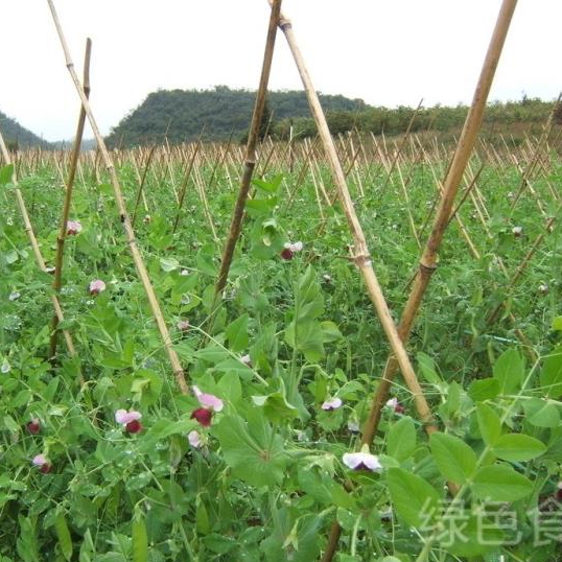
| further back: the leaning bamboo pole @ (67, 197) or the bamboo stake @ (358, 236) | the leaning bamboo pole |
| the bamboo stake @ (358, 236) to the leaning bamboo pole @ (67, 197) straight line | 5.1 ft |
